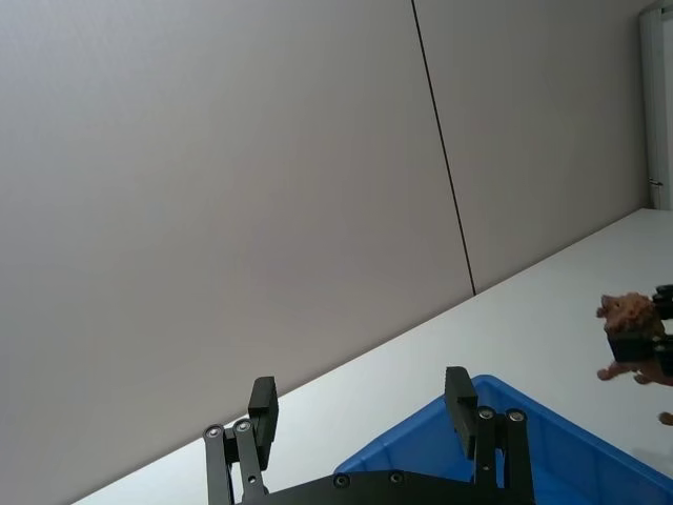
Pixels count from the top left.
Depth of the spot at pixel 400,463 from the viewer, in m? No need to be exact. About 0.36 meters
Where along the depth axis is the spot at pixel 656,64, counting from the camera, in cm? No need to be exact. About 70 centimeters
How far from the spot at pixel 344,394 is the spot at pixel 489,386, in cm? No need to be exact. About 21 centimeters
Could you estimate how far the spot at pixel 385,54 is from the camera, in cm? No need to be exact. About 56 centimeters
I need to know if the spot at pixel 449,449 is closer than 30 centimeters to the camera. Nope
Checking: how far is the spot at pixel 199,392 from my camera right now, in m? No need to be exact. About 0.54 meters
